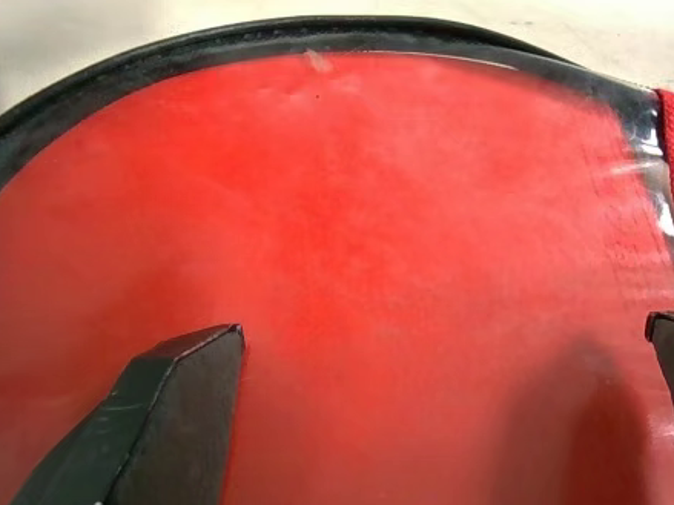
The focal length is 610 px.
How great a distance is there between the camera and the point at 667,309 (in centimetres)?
11.2

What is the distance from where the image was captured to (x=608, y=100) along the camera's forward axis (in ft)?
0.460

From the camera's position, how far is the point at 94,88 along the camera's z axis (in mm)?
142

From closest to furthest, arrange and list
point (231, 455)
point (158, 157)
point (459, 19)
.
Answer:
point (231, 455) → point (158, 157) → point (459, 19)

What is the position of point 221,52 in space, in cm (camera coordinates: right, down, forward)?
(-2.8, -4.9, 15.1)

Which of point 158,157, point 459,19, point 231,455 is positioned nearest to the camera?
point 231,455

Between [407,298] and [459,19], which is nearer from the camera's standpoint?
[407,298]

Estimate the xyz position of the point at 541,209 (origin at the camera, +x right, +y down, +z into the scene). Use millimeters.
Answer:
(44, -9, 127)

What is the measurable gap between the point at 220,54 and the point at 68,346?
7.9cm

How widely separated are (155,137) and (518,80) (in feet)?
0.279

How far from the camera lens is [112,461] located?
0.211 feet

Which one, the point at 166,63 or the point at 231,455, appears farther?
the point at 166,63

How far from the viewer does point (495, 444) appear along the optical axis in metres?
0.100

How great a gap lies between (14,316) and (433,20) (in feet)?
0.386

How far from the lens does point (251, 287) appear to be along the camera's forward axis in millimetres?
117

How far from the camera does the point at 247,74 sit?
14.7 cm

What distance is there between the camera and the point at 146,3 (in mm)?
183

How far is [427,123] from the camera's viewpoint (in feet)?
0.456

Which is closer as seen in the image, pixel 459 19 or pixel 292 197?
pixel 292 197

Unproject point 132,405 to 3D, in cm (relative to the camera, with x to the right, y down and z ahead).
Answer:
(-2.3, 1.8, 7.2)

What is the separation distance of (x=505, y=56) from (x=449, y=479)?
0.104 metres

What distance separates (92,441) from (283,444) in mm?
40

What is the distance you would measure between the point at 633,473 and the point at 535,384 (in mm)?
22
